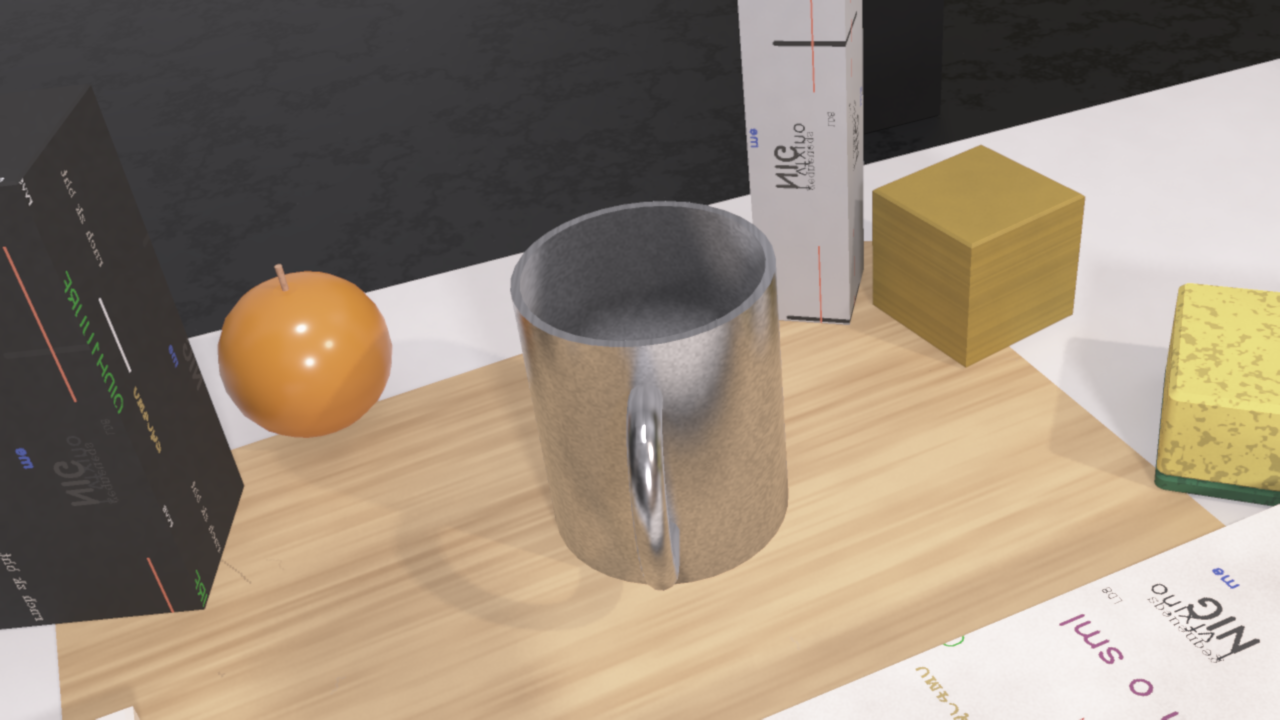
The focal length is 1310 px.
Question: Guess how far pixel [674, 530] is from the lens.
Answer: 40.7cm.

Question: Estimate depth: the mug seen at [654, 380].
Answer: 37.6cm.

Question: The block seen at [975, 252] — depth?
Answer: 46.8cm.

Question: Camera-wise, pixel [294, 157] or pixel [1017, 223], which is closer?
Answer: Pixel [1017, 223].

Question: Is the distance from the camera to pixel [1251, 468] greater than the distance to pixel [469, 198]? Return a boolean.
Answer: False

